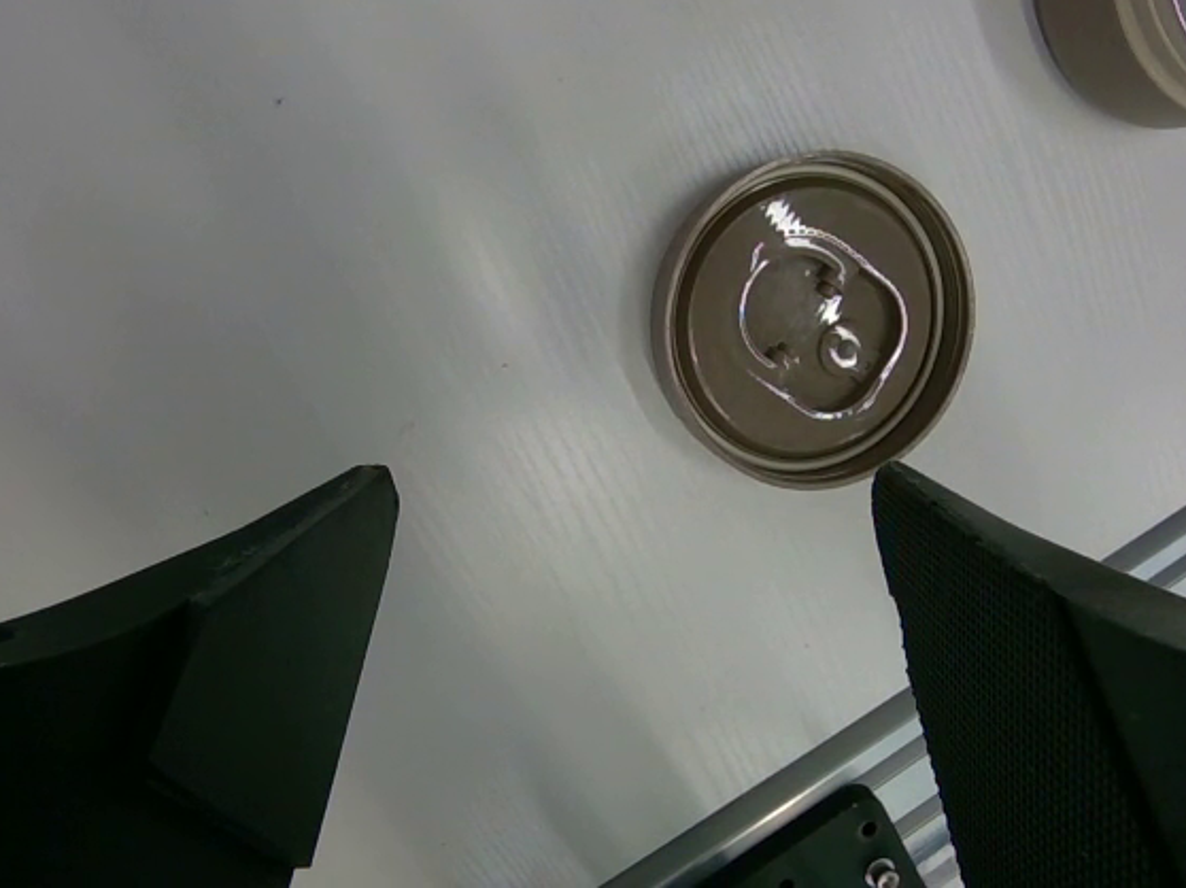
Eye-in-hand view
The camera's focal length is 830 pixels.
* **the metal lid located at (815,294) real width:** 11.6 cm
